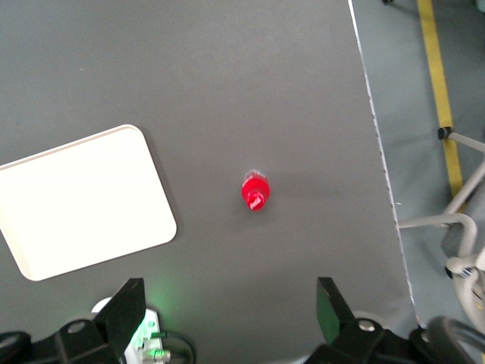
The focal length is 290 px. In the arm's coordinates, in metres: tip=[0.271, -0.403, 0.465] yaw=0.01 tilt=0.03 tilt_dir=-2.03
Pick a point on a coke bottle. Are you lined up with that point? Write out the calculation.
Coke bottle: pixel (255, 191)
Spot straight below the gripper: (245, 172)
Error right in the picture ≈ 0.018 m
Error up in the picture ≈ -0.011 m
Picture right, in the arm's axes = (cos(yaw), sin(yaw)) = (cos(0.01), sin(0.01)) = (1.000, 0.010)
Picture up, in the arm's axes = (-sin(yaw), cos(yaw)) = (-0.010, 1.000)
Move = error right · picture right + error up · picture up = 0.018 · (1.000, 0.010) + (-0.011) · (-0.010, 1.000) = (0.018, -0.011) m
Goal = tip + move = (0.271, -0.403) + (0.018, -0.011) = (0.289, -0.414) m
Length of the move = √(0.018² + (-0.011)²) = 0.021 m
Lined up (within 0.02 m)? 0.021 ≥ 0.02, so no
